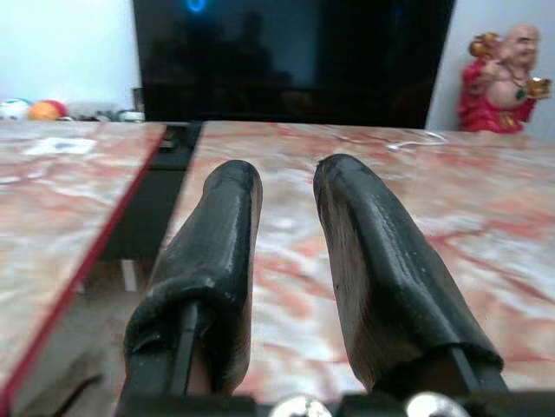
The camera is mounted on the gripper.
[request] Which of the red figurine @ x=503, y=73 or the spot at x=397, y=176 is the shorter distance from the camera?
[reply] The spot at x=397, y=176.
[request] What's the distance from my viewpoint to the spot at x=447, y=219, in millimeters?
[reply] Approx. 452 mm.
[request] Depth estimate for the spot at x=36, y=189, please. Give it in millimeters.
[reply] Approx. 481 mm.
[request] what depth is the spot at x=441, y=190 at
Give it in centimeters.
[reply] Approx. 54.0 cm.
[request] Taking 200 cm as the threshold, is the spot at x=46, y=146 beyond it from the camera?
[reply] No.
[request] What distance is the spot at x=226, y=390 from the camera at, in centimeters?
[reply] Approx. 7.4 cm.
